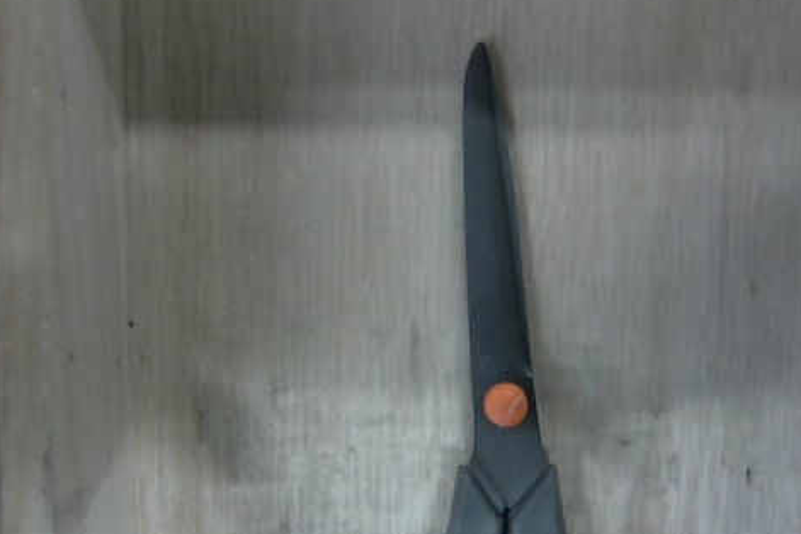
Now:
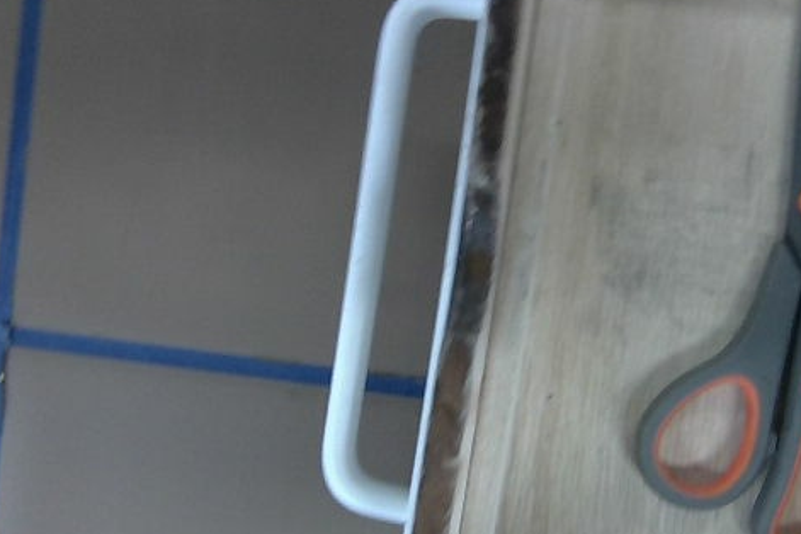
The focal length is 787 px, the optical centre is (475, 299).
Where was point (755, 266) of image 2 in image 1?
[444, 492]
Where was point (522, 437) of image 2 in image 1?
out of view
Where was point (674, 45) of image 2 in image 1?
[281, 188]
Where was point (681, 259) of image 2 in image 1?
[338, 497]
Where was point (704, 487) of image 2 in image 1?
out of view
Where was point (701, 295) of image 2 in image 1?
out of view
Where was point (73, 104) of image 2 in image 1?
out of view
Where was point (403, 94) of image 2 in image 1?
out of view
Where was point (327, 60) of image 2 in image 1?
out of view
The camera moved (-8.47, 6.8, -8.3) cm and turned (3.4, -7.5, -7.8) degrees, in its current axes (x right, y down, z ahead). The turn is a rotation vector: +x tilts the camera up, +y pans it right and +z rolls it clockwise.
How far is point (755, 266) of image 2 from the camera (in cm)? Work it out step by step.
Match in image 1: (444, 492)
Lens distortion: small
Corrected for the turn = (444, 492) rotated by (-3.4, 7.5, 7.8) degrees = (518, 543)
Shift in y = 543 - 266 = 277 px
Pixels from centre = 543 - 299 = 244 px
Depth = (focal length * move down - pixels from centre * move ahead) / shift = (787 * 6.8 - 244 * (-8.3)) / 277 = (5351.6 - (-2025.2)) / 277 = 7376.8 / 277 = 26.6 cm
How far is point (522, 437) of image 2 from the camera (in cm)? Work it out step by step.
Match in image 1: out of view, so can't triangulate
Depth by eye ~ 27.6 cm
